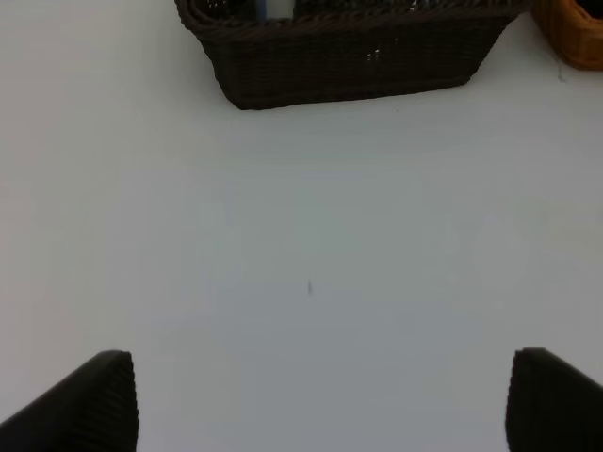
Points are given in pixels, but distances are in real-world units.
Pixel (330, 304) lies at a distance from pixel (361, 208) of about 0.094 metres.
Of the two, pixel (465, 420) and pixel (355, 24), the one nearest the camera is pixel (465, 420).
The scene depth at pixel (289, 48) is 0.468 metres.
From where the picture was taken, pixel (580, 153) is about 0.515 metres away.
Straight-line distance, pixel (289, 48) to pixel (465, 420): 0.310 metres.
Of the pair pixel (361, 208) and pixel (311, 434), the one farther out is pixel (361, 208).
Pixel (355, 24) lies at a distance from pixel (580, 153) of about 0.235 metres.
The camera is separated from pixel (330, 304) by 0.417 metres.
